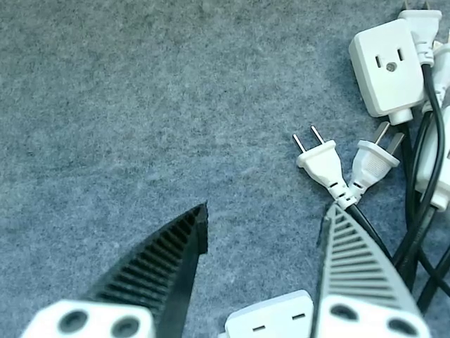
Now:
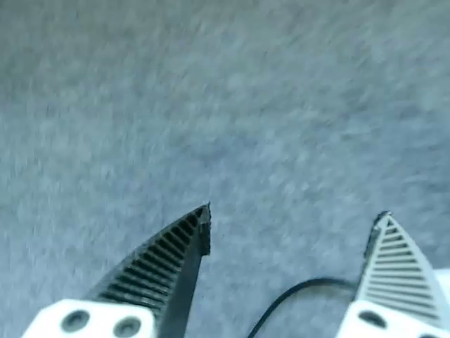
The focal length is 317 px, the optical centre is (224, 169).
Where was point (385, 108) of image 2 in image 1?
[184, 148]
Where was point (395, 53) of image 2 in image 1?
[185, 95]
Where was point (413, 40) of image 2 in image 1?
[199, 81]
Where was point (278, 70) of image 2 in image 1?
[81, 124]
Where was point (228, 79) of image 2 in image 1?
[30, 141]
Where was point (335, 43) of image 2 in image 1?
[132, 91]
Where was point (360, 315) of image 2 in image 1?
on the gripper
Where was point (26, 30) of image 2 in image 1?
out of view
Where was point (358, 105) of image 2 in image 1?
[160, 150]
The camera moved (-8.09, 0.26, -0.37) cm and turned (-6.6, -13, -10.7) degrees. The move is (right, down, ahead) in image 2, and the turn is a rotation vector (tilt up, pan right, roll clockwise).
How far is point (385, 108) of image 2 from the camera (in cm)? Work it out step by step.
Same point in image 1: (184, 148)
Lens distortion: small
Without the rotation = (184, 148) rotated by (6.6, 13, 10.7) degrees = (264, 111)
Parallax in x = 264 - 385 = -121 px
Pixels from centre = 264 - 224 = 40 px
Depth = (focal length * move right - pixels from centre * move ahead) / parallax = (317 * (-8.09) - 40 * (-0.37)) / (-121) = (-2564.53 - (-14.8)) / (-121) = -2549.73 / (-121) = 21.1 cm
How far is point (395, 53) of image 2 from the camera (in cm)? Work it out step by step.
Same point in image 1: (185, 95)
Lens distortion: small
Without the rotation = (185, 95) rotated by (6.6, 13, 10.7) degrees = (275, 56)
Parallax in x = 275 - 395 = -120 px
Pixels from centre = 275 - 224 = 51 px
Depth = (focal length * move right - pixels from centre * move ahead) / parallax = (317 * (-8.09) - 51 * (-0.37)) / (-120) = (-2564.53 - (-18.87)) / (-120) = -2545.66 / (-120) = 21.2 cm
